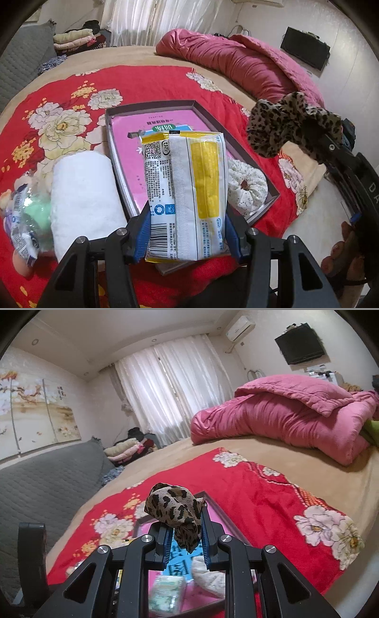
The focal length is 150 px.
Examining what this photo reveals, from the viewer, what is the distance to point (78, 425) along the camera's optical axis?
5.388 feet

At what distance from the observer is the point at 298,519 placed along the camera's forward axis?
0.215 meters

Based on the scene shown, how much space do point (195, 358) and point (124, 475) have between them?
2.837 m

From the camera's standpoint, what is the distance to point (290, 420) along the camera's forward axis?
0.426 meters

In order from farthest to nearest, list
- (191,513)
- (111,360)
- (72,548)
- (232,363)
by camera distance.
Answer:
(232,363)
(111,360)
(72,548)
(191,513)

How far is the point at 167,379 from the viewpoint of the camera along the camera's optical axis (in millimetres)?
2523

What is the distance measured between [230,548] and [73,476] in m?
1.410

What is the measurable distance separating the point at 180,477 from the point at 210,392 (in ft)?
8.963

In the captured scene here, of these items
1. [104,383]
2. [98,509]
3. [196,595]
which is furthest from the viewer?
[104,383]

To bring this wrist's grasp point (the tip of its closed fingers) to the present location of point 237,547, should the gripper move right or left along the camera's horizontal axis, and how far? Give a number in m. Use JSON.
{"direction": "right", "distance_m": 0.026}

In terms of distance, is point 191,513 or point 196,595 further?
point 196,595

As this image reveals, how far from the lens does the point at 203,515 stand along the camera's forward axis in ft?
0.334

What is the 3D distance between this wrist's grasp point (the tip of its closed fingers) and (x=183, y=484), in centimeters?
46.7

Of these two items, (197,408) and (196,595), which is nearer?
(196,595)

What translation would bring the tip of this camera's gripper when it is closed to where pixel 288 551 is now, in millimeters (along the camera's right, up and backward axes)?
(163, -91, -38)

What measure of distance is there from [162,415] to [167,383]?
0.684 metres

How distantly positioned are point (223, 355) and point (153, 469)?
3.242m

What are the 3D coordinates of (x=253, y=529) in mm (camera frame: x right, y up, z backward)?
(127, -109, -244)

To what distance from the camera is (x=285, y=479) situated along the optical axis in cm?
32.7

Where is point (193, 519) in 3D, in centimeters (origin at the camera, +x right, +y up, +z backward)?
(0.4, -3.1, -9.3)

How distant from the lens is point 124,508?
603 mm

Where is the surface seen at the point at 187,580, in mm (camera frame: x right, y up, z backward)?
(1, -186, -202)

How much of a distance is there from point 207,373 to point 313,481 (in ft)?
10.355

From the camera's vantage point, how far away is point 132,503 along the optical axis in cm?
61.4

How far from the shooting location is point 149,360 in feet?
7.584

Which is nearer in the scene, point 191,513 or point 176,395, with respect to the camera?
point 191,513

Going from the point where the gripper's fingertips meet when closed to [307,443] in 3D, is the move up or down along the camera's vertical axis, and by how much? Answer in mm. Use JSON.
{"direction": "up", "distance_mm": 137}
